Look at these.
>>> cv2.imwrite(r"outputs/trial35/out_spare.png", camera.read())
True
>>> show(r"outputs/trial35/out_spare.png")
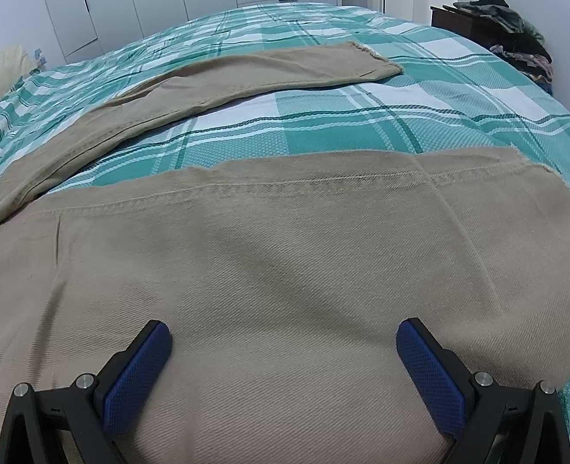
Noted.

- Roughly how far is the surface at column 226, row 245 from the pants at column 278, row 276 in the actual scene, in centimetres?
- 3.0 cm.
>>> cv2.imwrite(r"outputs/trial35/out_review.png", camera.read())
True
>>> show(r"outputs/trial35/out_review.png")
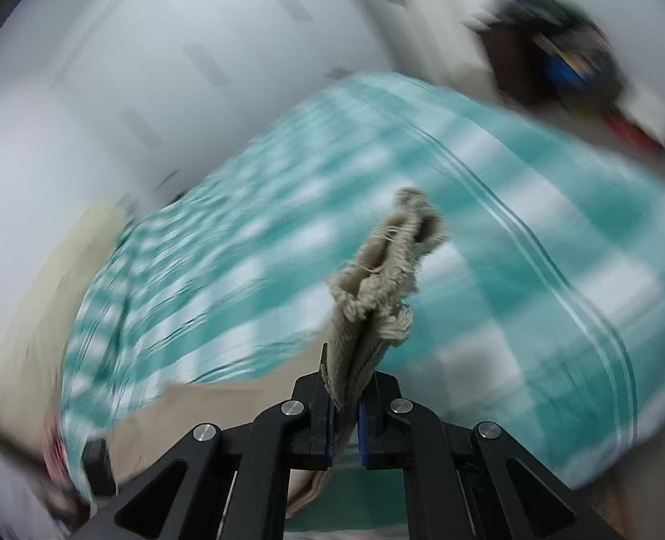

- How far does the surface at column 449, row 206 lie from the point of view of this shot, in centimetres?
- 39.6 cm.
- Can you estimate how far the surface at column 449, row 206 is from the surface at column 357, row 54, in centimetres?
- 199.2 cm.
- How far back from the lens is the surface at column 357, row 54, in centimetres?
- 168.3 cm.
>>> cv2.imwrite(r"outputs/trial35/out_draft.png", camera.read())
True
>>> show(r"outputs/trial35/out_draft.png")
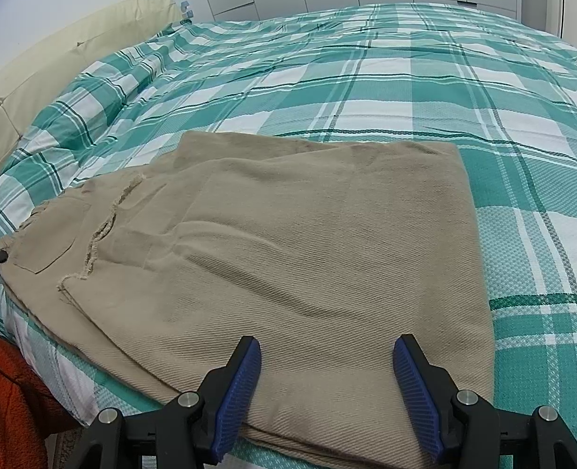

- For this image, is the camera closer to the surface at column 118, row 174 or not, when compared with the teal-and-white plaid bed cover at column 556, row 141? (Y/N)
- N.
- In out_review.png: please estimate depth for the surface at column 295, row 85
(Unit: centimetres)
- 181.8 cm.
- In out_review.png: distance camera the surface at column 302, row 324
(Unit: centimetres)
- 41.8 cm.
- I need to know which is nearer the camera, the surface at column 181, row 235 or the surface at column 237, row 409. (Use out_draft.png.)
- The surface at column 237, row 409.
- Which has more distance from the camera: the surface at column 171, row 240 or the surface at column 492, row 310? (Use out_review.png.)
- The surface at column 171, row 240.
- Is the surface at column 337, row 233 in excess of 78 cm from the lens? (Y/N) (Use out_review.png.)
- N.
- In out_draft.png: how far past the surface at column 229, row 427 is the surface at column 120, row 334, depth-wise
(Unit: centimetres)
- 7.1 cm.
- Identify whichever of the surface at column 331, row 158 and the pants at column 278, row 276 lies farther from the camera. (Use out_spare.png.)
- The surface at column 331, row 158.
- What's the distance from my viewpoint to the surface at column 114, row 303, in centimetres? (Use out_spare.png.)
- 11.1 cm.
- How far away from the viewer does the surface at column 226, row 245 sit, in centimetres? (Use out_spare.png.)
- 12.4 cm.
